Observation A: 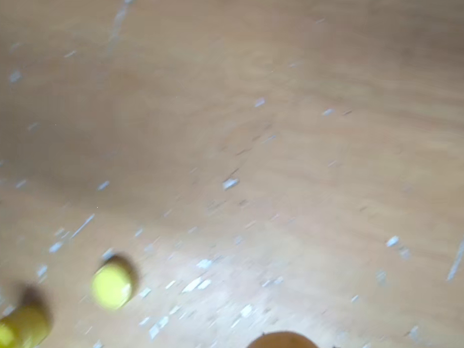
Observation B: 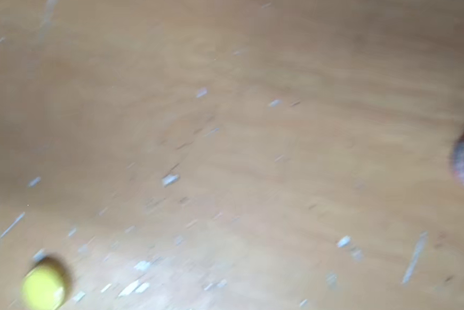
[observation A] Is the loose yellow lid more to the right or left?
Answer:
left
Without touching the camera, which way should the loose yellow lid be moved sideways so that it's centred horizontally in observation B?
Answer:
right
